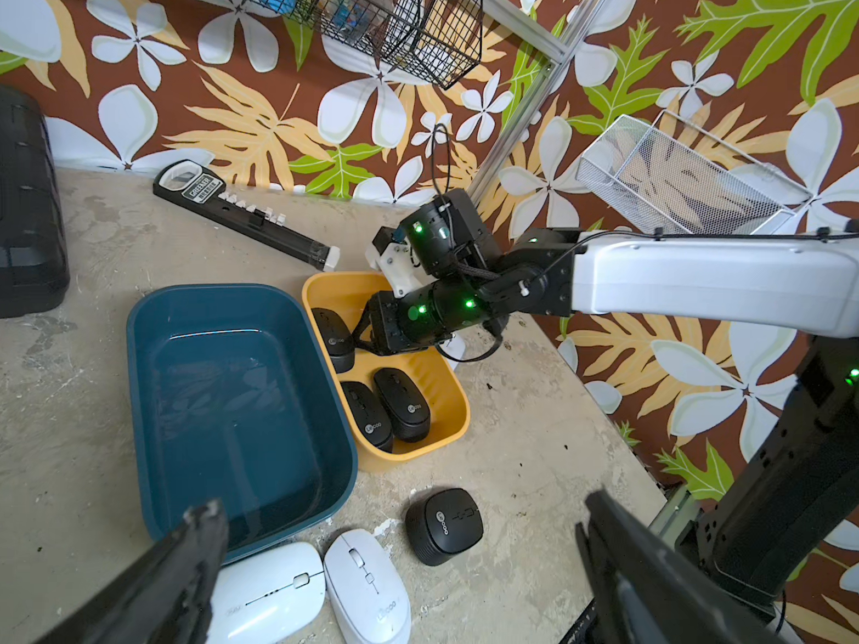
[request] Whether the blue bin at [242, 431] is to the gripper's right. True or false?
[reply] False
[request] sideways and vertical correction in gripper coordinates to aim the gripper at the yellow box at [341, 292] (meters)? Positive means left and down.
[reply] [0.10, 0.13]
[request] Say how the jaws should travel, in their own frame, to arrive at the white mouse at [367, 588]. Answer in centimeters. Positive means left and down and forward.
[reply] [4, 25, 12]
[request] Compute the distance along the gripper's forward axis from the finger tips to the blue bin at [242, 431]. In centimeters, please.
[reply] 22
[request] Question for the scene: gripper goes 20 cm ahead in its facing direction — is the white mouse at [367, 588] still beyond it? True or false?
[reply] False
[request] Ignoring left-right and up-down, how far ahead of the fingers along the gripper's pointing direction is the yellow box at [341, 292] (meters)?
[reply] 0.41
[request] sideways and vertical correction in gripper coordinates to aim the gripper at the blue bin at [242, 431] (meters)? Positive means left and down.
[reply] [0.17, 0.18]
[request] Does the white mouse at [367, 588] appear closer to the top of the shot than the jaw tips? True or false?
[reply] False
